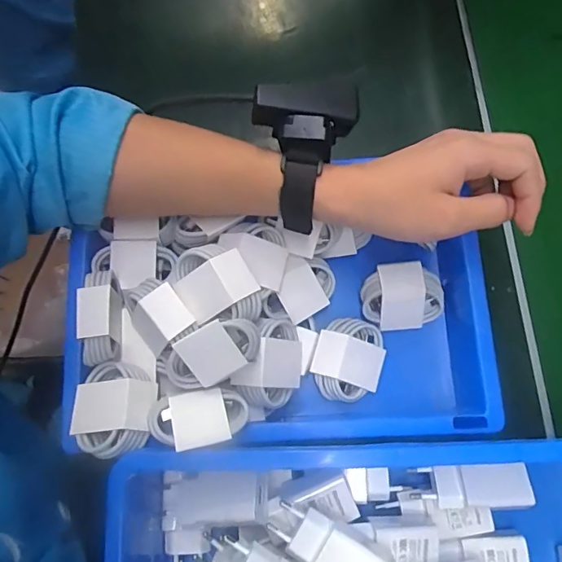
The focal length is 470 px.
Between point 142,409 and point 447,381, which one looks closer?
point 142,409

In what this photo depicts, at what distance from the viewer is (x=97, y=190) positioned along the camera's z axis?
0.314 metres

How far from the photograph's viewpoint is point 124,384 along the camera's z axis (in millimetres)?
323

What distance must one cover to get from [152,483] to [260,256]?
191mm

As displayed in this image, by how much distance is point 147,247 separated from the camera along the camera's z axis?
0.367 meters

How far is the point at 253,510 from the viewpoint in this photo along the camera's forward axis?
0.308 m

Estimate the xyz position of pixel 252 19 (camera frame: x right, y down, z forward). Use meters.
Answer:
(-0.030, -0.274, 0.487)

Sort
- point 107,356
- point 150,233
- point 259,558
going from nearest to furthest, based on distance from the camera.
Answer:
point 259,558 → point 107,356 → point 150,233

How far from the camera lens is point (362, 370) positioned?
1.206ft

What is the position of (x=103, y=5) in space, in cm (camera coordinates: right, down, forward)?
(-21.2, -32.9, 55.5)

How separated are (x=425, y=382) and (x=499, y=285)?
11.2 centimetres

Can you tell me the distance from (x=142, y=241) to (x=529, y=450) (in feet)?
1.005

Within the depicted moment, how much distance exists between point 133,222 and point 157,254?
3.1 cm

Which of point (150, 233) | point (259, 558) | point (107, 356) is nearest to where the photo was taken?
point (259, 558)

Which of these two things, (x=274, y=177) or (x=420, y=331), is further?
(x=420, y=331)

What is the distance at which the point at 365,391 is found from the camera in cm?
36.6

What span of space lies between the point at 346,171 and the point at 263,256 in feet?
0.288

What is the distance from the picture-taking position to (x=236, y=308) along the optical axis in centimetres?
32.2

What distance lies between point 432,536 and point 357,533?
0.053m

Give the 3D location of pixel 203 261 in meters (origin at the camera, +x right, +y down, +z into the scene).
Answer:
(-0.055, -0.014, 0.329)

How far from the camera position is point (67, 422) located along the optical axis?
31.7 centimetres

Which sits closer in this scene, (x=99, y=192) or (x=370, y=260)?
(x=99, y=192)

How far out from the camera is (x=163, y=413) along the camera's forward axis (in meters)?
0.311
